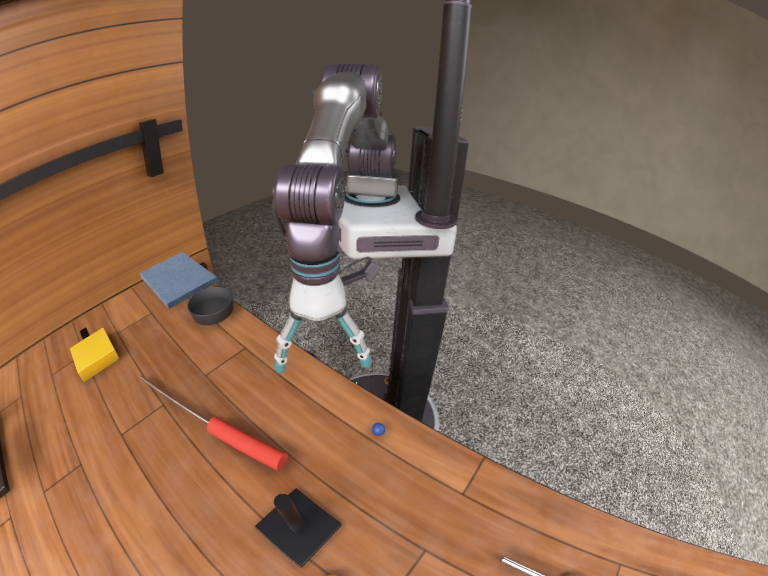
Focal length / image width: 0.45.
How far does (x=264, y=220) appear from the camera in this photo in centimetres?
348.8

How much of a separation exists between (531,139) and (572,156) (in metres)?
0.710

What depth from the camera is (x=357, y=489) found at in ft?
1.648

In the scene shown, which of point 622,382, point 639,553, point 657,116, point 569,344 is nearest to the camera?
point 639,553

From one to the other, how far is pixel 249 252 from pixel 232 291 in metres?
0.603

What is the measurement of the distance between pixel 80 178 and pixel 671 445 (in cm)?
320.0

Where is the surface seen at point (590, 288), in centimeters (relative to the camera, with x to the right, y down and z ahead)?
(187.5, 0.5, 272.3)

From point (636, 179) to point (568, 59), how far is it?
80.92 inches

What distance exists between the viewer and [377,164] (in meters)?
0.719

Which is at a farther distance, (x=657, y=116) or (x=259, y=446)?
(x=657, y=116)

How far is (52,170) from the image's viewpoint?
0.743 m

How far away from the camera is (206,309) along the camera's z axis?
85.2 centimetres

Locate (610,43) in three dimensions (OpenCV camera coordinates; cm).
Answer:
(323.4, -349.1, 323.9)

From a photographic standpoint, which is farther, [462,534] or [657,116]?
[657,116]

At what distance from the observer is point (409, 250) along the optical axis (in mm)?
718

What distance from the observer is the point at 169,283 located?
913mm

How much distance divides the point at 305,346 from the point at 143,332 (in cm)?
128.8

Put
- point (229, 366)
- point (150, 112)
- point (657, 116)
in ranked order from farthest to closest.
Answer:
point (657, 116)
point (150, 112)
point (229, 366)

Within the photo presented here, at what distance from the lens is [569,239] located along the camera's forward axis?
3.566 meters

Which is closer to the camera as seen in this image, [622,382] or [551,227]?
[622,382]

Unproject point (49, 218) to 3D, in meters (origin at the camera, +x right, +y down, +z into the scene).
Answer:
(-1.254, -0.261, 0.827)

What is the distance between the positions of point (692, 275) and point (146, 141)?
5353 millimetres

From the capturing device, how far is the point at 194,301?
85.0 cm
